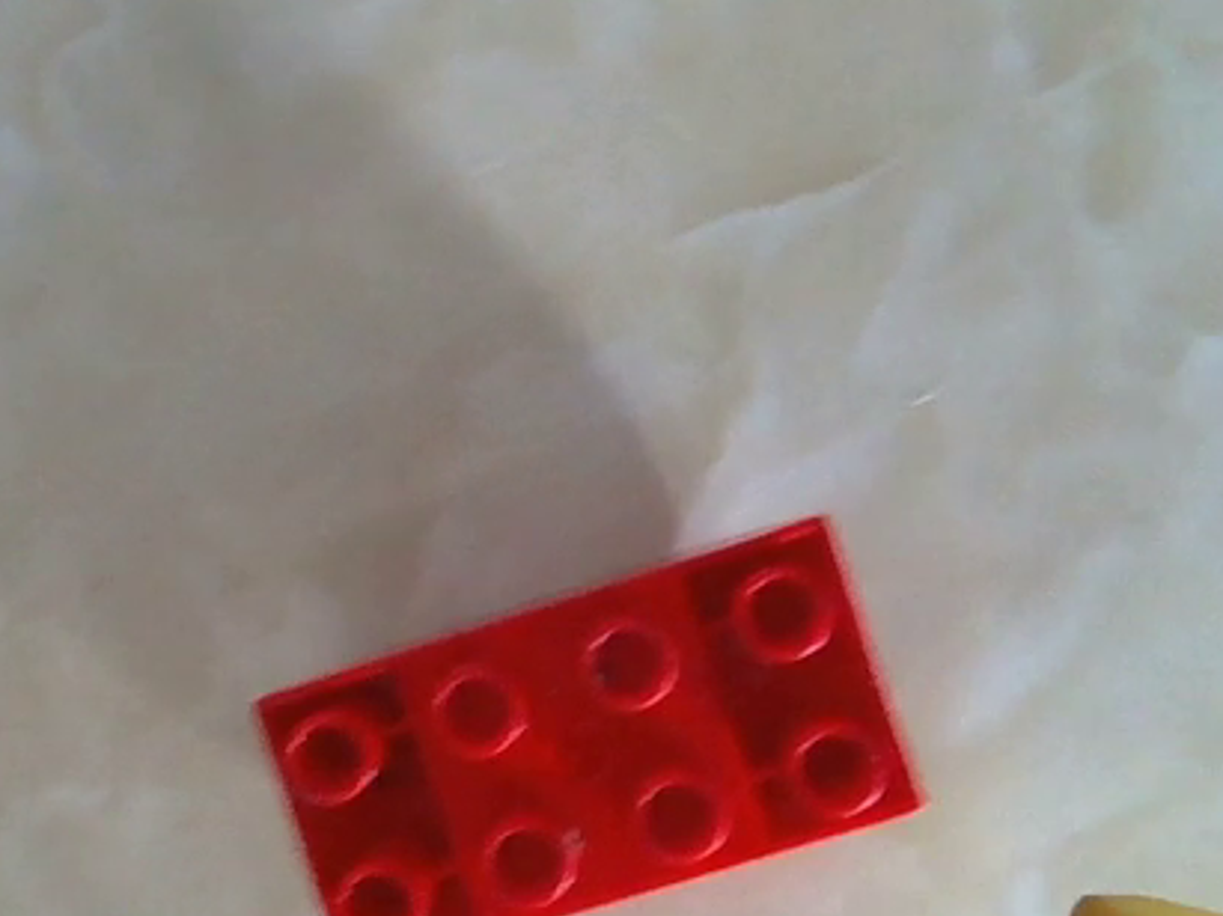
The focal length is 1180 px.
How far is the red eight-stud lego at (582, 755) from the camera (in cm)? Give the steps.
True size ≈ 6.2 cm
Endpoints: (304, 847), (873, 661)
Apparent size = sqrt((873 - 304)^2 + (847 - 661)^2) = 599 px
Distance from the camera = focal length * true size / apparent size = 1180 * 6.2 / 599 = 12.2 cm
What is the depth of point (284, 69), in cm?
14.4
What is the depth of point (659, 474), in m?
0.139
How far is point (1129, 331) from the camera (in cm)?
13.3
